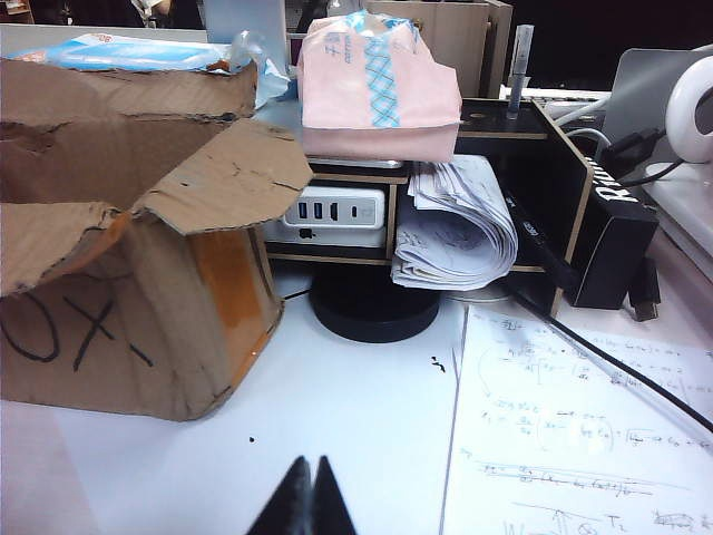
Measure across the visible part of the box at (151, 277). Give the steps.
Real size ≈ 21.7 cm
Opposite edges: (147, 414), (157, 73)
Size in the image = √((157 − 147)² + (414 − 73)²) = 341 px
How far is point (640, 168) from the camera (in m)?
0.570
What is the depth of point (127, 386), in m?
0.285
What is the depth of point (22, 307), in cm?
26.5
